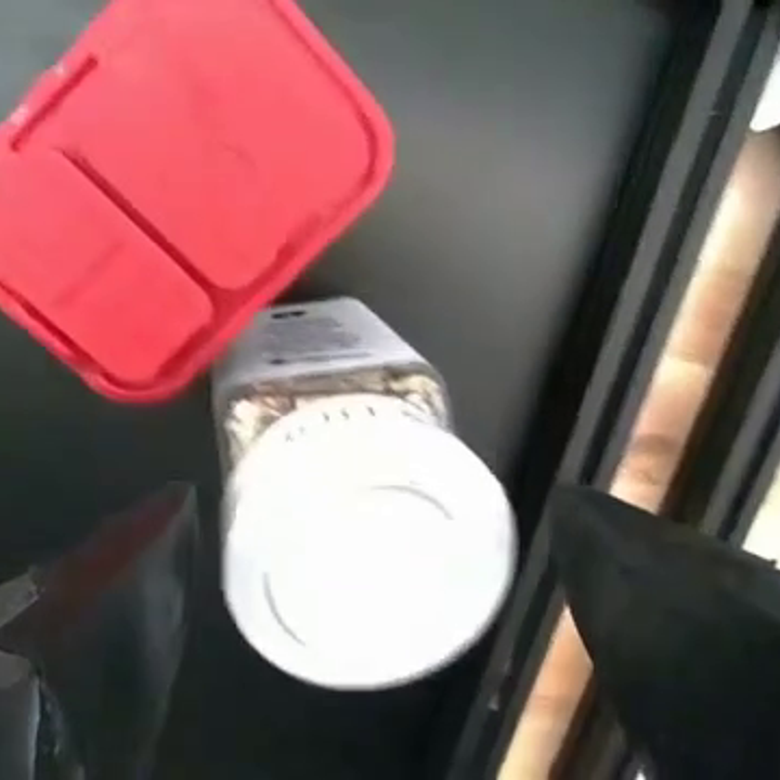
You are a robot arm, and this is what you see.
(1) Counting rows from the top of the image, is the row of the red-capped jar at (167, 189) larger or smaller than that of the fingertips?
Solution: Smaller
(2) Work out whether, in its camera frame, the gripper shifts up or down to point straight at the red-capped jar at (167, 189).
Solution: Up
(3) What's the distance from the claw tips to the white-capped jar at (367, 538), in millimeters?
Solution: 10 millimeters
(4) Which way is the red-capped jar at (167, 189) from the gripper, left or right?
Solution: Left
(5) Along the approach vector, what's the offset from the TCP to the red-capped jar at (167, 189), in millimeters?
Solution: 18 millimeters
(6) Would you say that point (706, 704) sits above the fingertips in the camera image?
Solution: No
